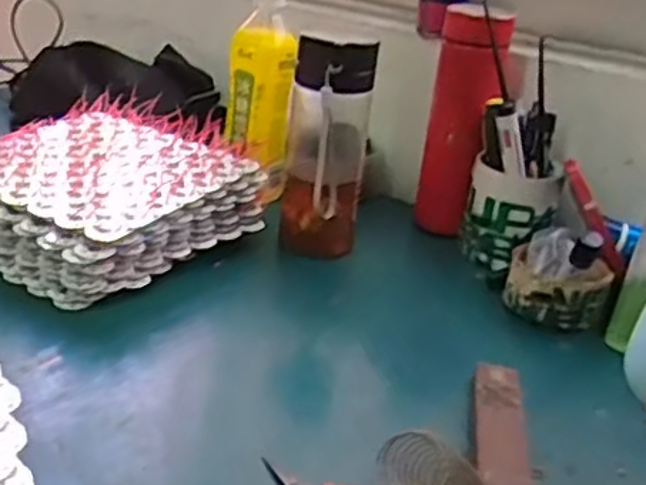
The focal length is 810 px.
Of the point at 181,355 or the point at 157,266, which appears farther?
the point at 157,266

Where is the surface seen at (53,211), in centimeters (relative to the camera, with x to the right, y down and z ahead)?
(-21.0, -2.4, 62.3)

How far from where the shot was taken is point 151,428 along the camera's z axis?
19.58 inches

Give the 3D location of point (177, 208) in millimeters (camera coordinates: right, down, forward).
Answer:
(-119, -28, 661)

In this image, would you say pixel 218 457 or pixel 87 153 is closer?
pixel 218 457

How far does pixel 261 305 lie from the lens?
0.741 m

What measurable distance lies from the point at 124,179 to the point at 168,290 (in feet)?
0.344

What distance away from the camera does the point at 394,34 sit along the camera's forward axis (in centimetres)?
84.7

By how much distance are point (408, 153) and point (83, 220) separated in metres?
0.371

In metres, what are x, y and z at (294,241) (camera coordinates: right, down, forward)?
(-0.026, -0.001, 0.740)

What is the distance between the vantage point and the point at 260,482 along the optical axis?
0.465m

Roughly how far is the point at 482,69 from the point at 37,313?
41.7 centimetres

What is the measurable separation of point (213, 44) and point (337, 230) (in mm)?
373

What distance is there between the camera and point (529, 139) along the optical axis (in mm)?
719

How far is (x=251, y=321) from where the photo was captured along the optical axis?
2.402 ft

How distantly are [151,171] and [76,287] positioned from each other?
0.139 meters

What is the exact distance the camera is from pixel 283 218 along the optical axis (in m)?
0.741

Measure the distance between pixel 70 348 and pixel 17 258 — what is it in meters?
0.121

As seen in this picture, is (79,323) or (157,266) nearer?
(79,323)

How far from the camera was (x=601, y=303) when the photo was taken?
0.647 metres

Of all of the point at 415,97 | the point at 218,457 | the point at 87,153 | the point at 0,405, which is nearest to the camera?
the point at 0,405

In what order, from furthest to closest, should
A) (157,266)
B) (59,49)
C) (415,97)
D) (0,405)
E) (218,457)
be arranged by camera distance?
1. (59,49)
2. (415,97)
3. (157,266)
4. (218,457)
5. (0,405)

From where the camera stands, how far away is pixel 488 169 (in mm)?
722
